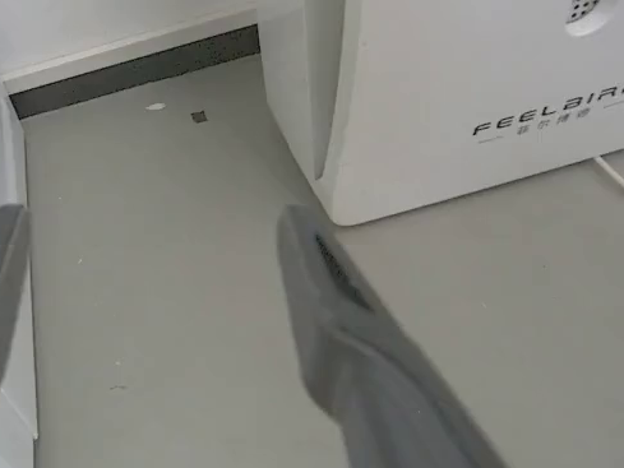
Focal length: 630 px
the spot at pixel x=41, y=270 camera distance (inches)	24.0
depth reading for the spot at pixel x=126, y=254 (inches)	24.4
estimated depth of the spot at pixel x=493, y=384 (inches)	20.9
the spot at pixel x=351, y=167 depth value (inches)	21.6
